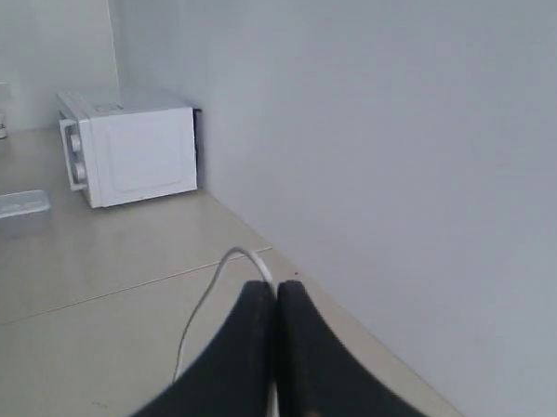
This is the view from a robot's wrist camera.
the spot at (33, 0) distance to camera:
169 cm
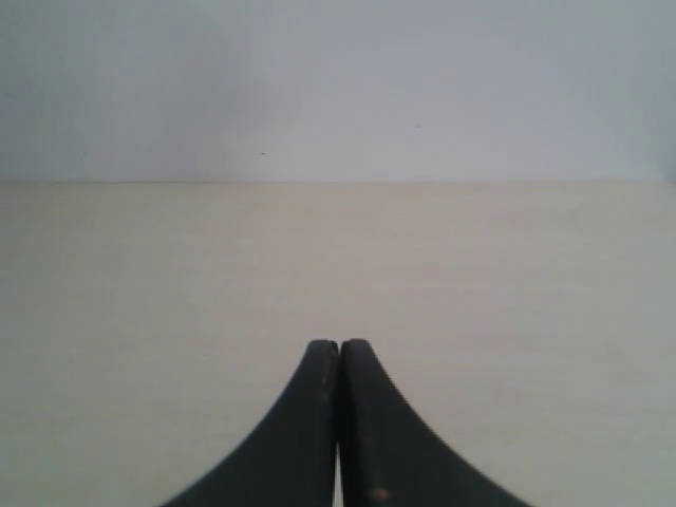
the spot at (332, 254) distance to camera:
56 cm
